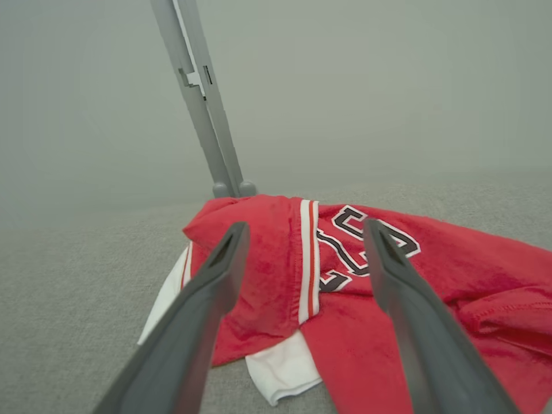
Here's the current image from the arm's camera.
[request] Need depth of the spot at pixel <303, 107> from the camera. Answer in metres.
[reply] 0.60
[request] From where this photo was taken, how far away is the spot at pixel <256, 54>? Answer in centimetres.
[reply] 55
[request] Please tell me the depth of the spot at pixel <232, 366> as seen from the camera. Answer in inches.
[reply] 7
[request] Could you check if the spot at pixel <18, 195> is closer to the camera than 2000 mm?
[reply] yes
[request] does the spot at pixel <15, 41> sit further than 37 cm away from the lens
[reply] yes
